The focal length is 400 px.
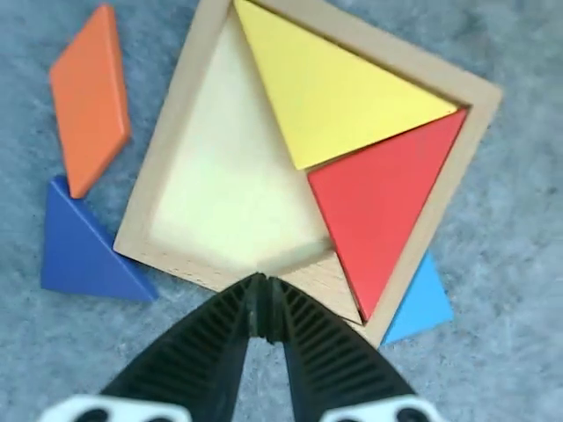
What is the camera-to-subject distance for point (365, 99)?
15.5cm

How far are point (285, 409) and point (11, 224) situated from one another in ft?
0.484

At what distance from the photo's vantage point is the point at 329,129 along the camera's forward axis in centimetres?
15.7

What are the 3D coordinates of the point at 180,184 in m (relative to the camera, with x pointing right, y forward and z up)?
(-0.047, 0.166, 0.011)

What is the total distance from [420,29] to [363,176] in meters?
0.063

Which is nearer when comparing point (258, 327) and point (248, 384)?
point (258, 327)

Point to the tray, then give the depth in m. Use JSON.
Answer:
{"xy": [173, 133], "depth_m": 0.158}

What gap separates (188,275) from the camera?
0.169 m

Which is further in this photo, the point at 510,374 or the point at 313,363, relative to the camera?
the point at 510,374

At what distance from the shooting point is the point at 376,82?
0.154 metres

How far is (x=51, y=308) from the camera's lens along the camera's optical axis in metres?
0.177

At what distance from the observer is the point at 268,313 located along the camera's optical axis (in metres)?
0.115

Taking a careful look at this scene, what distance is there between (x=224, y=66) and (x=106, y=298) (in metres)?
0.113

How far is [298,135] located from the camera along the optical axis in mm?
157

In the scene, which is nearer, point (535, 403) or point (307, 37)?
point (307, 37)

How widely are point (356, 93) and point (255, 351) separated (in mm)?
122

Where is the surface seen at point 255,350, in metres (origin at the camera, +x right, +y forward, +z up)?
(-0.017, 0.184, -0.064)

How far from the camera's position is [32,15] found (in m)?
0.155
